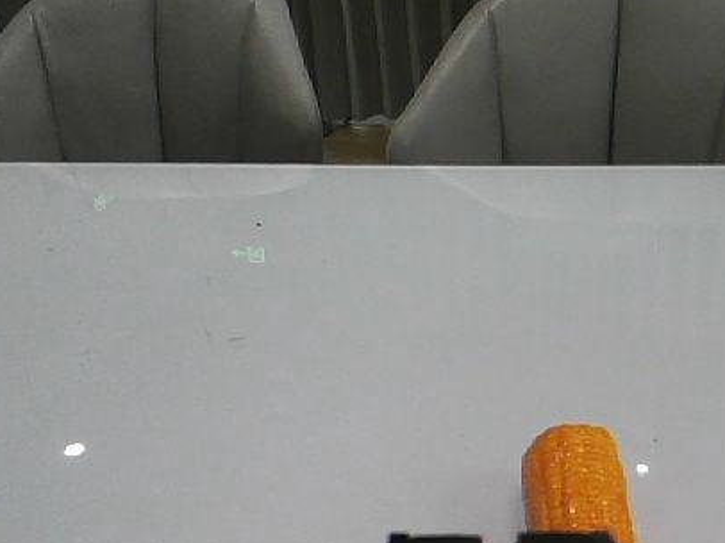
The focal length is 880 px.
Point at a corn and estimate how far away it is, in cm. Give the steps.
Location: (577, 488)
Edge pixels: (523, 503), (628, 491)
Apparent size = √((628 − 523)² + (503 − 491)²) = 106 px
Real size ≈ 4.3 cm
Distance from the camera = focal length × real size ÷ apparent size = 880 × 4.3 ÷ 106 = 35.7 cm
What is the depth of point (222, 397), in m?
0.50
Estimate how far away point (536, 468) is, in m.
0.37
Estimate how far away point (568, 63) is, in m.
1.01
